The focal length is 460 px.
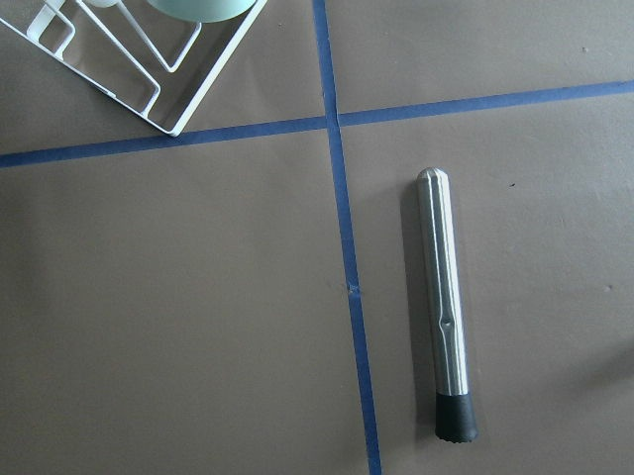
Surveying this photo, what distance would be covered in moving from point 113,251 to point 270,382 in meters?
0.159

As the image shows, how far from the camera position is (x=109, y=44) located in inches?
13.80

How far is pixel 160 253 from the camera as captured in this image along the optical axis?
358 millimetres

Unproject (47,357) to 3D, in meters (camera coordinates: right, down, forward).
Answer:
(-0.210, 0.091, 0.357)

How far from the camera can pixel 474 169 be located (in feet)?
1.194

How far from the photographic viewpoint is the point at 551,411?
371 millimetres

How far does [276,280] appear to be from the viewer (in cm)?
36.2

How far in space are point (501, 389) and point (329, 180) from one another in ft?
0.712

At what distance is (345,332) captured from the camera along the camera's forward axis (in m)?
0.364

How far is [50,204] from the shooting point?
354 millimetres

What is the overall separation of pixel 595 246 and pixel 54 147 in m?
0.432

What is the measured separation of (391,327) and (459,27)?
242 millimetres

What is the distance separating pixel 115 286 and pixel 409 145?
254 mm

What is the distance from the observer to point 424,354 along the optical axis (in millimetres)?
367

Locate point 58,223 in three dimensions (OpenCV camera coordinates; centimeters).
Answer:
(-19.9, -1.3, 35.5)

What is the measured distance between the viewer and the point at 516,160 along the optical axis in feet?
1.197

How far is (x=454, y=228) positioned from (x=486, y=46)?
14.5 cm

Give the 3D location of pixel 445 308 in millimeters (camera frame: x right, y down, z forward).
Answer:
(97, 52, 350)
